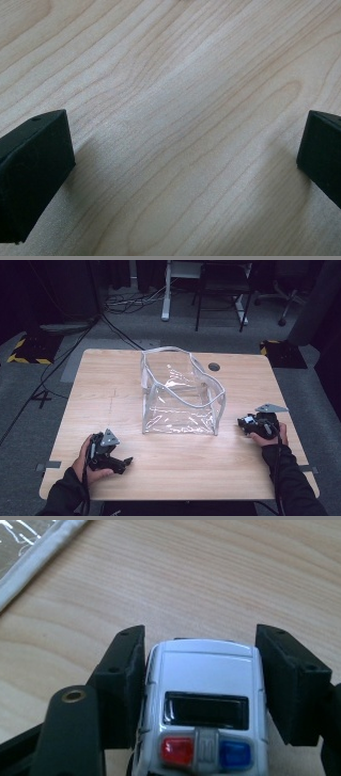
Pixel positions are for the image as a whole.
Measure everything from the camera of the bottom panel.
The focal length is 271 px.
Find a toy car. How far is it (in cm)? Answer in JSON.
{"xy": [203, 711], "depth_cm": 6.6}
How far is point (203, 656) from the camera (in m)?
0.076
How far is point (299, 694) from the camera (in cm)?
6.6
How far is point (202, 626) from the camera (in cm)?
12.9
